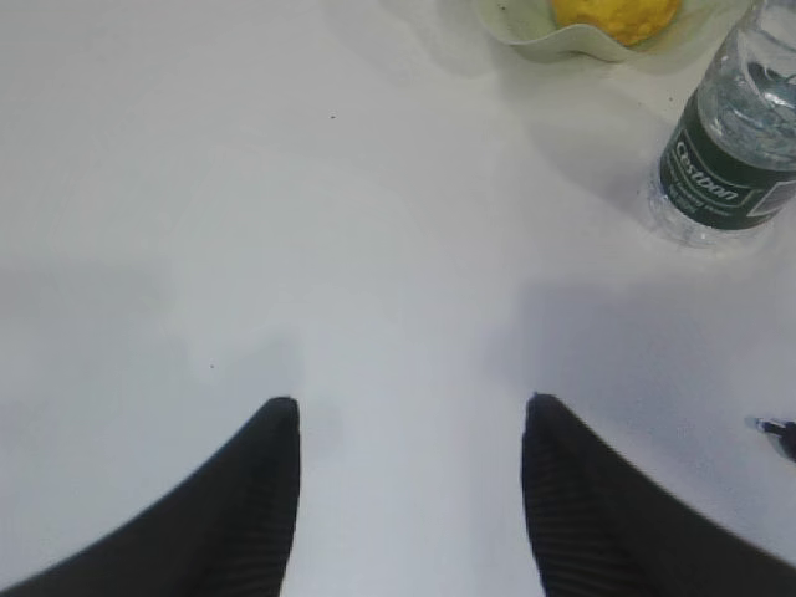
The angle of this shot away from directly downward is 20 deg.
